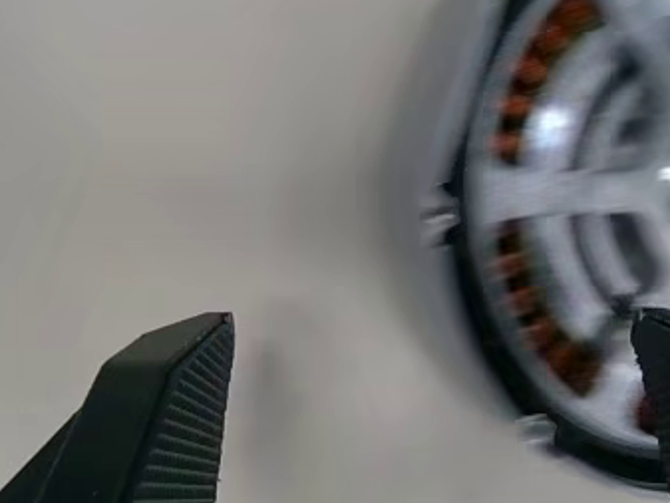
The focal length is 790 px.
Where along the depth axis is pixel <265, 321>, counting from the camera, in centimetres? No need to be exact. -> 13 centimetres
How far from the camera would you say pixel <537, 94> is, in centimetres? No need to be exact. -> 13 centimetres
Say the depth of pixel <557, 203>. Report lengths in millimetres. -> 129 millimetres
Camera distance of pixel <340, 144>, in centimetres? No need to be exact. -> 13 centimetres
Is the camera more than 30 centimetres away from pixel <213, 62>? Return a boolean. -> false
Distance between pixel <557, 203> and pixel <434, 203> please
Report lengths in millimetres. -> 20 millimetres
